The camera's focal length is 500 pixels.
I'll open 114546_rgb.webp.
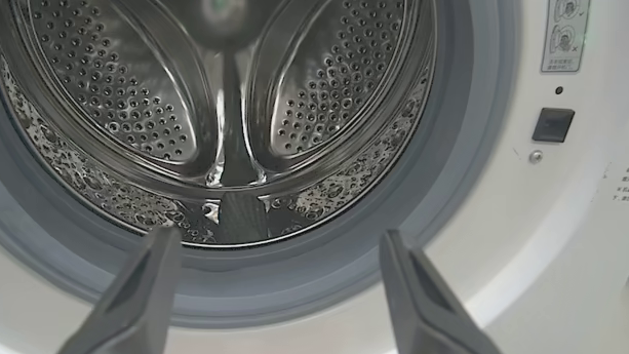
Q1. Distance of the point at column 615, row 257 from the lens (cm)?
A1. 36.2 centimetres

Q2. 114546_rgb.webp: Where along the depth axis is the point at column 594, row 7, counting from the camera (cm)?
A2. 28.7 centimetres

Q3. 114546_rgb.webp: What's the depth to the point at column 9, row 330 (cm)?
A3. 32.4 centimetres

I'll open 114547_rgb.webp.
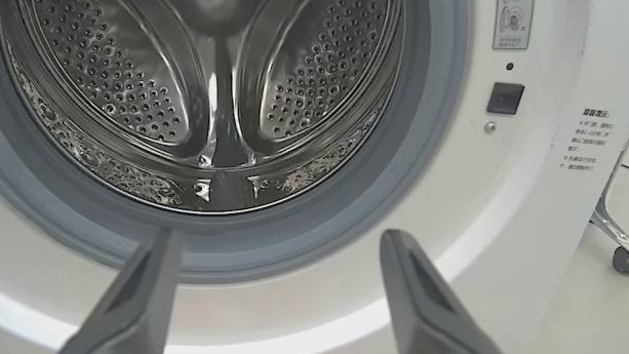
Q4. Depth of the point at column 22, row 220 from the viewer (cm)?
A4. 34.2 centimetres

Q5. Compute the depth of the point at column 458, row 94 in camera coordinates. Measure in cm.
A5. 34.5 centimetres

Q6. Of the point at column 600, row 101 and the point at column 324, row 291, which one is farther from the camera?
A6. the point at column 324, row 291

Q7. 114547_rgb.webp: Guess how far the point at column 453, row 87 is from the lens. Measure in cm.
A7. 34.1 centimetres

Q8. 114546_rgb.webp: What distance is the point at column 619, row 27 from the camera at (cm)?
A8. 28.8 centimetres

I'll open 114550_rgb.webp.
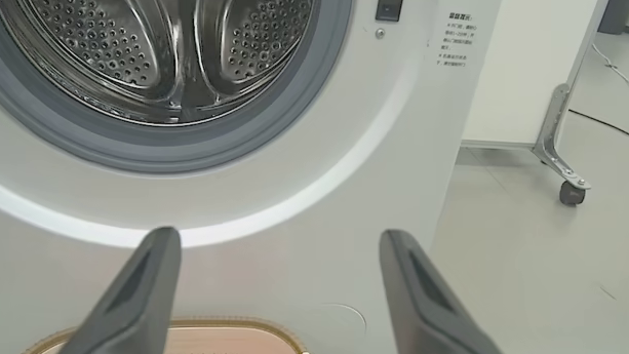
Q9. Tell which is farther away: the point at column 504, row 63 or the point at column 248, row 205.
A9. the point at column 504, row 63

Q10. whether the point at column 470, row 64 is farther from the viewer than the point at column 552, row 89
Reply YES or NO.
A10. NO

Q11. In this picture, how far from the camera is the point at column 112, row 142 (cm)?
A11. 45.8 centimetres

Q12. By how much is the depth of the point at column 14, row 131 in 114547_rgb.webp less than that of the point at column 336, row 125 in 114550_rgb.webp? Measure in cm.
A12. 15.9 centimetres

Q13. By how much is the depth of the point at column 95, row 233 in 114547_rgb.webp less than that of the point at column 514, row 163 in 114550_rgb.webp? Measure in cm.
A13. 102.0 centimetres

